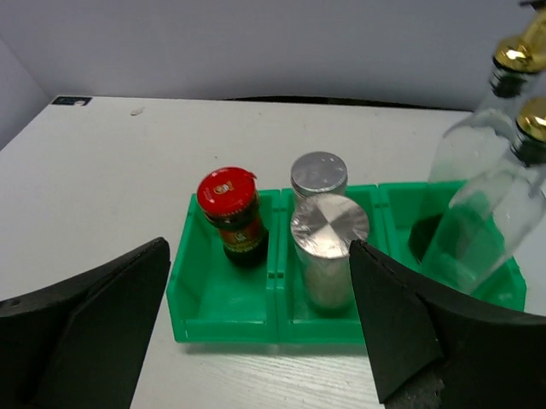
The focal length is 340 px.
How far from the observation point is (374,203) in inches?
15.55

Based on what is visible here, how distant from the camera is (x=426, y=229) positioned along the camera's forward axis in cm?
38.1

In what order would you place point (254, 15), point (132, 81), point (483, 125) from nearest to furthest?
point (483, 125) → point (254, 15) → point (132, 81)

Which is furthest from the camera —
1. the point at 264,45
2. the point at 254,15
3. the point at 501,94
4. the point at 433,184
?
the point at 264,45

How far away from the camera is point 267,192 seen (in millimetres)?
429

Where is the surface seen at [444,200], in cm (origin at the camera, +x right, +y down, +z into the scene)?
(16.9, -0.9, 32.9)

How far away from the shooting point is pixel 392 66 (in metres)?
0.60

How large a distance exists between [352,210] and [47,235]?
20.19 inches

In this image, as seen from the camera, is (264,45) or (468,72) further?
(264,45)

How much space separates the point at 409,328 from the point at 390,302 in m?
0.01

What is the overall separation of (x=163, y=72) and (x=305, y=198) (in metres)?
0.56

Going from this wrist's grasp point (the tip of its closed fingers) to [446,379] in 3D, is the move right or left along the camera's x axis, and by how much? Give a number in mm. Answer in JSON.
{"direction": "right", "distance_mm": 42}

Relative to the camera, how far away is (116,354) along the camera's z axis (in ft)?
0.33

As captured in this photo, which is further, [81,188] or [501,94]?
[81,188]

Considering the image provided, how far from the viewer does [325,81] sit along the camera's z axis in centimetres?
66.2

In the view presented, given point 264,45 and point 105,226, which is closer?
point 105,226

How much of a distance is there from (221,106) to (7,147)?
0.48 m

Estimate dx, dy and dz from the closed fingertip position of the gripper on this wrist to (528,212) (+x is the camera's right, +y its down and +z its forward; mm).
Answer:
(183, -15, 79)

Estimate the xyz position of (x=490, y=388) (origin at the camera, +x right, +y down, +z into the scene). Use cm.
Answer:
(3.8, 3.2, 5.8)

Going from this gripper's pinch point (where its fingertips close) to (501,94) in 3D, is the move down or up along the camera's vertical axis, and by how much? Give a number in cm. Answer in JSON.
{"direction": "up", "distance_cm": 10.0}

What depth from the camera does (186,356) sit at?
395 millimetres

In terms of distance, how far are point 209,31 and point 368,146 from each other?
375 mm

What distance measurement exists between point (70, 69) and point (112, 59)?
12.8cm

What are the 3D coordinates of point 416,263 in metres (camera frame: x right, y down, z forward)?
(0.179, 0.067, 0.414)

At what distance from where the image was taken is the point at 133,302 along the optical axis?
11.2 centimetres

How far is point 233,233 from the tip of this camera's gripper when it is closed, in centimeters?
23.9

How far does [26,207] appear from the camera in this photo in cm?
59.9
